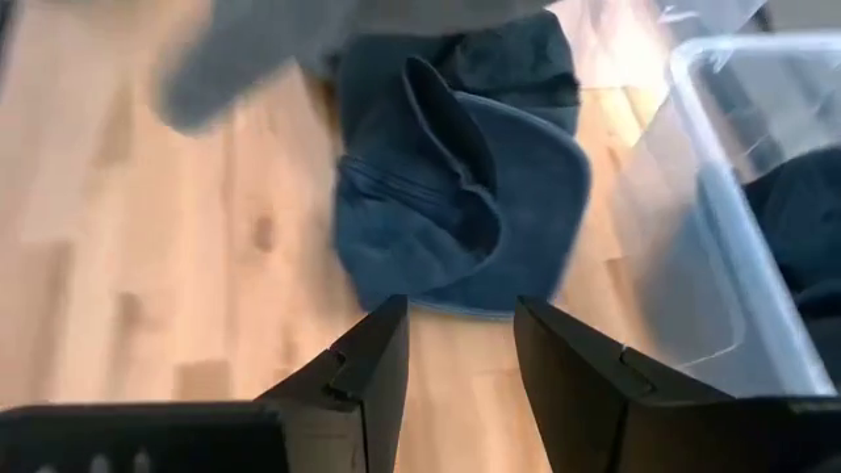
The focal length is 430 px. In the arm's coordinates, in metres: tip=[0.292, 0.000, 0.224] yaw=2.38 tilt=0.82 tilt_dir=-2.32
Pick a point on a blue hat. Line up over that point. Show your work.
Blue hat: at (454, 197)
Going straight down, the gripper lands at: (448, 402)
Error right in the picture ≈ 0.007 m
Error up in the picture ≈ 0.163 m
Picture right, in the arm's axes = (cos(yaw), sin(yaw)) = (cos(2.38), sin(2.38)) = (-0.724, 0.690)
Picture up, in the arm's axes = (-sin(yaw), cos(yaw)) = (-0.690, -0.724)
Move = error right · picture right + error up · picture up = 0.007 · (-0.724, 0.690) + 0.163 · (-0.690, -0.724) = (-0.118, -0.113) m
Target = tip + move = (0.292, 0.000) + (-0.118, -0.113) = (0.174, -0.113) m
Length of the move = √((-0.118)² + (-0.113)²) = 0.163 m
Lined up before the move (within 0.02 m)? 0.163 ≥ 0.02, so no
